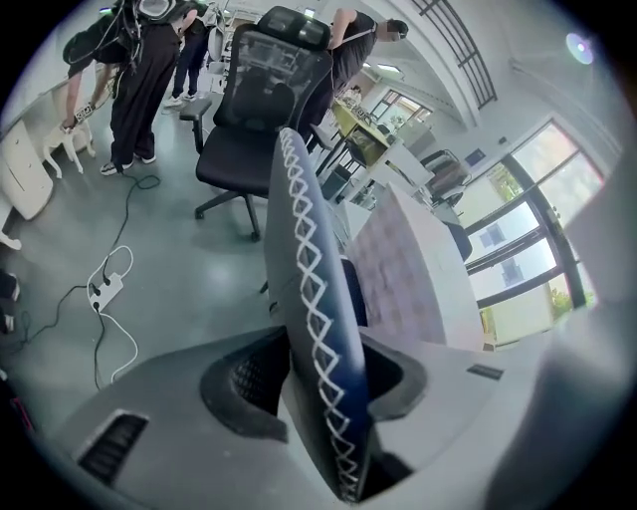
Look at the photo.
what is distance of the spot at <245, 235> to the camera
The depth is 0.89 meters.
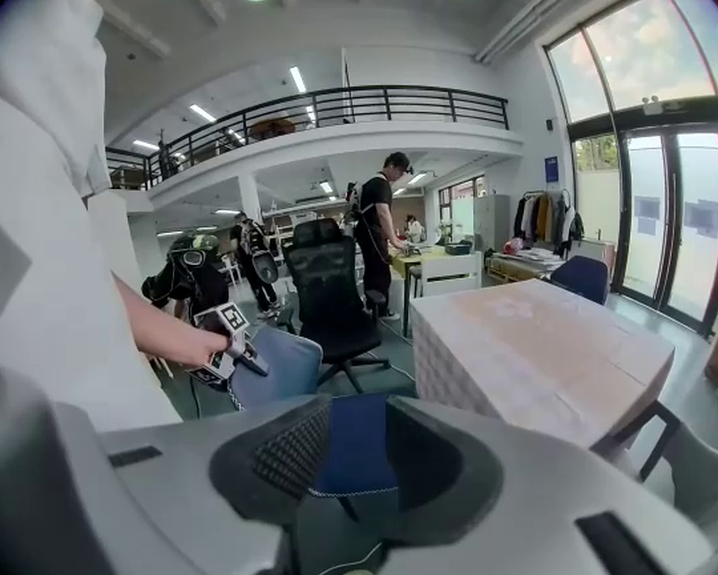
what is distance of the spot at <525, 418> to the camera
The depth is 0.23 meters.
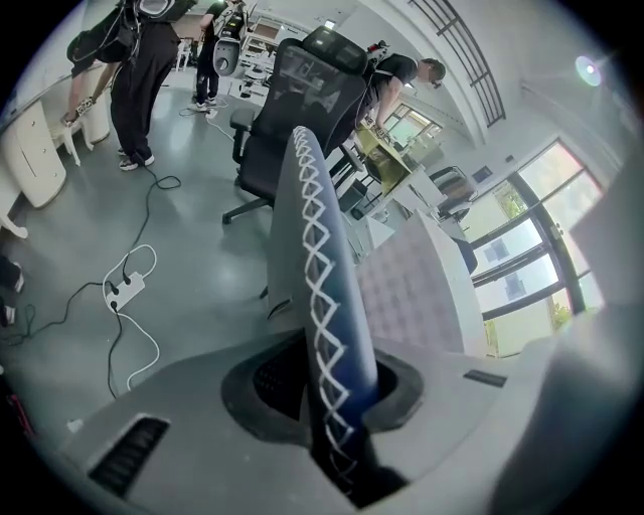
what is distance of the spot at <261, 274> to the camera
The depth is 0.85 meters.
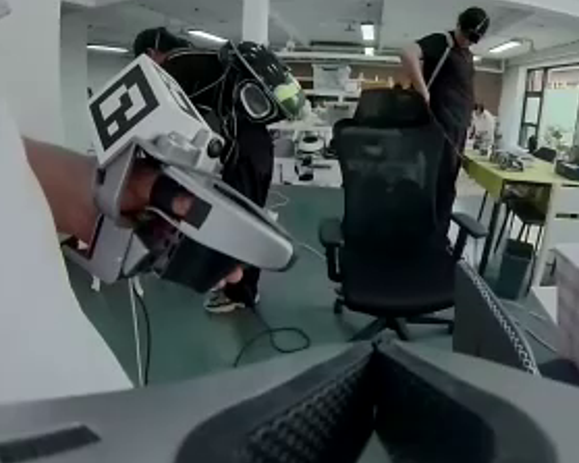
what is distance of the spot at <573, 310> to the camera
The depth is 0.56 meters.
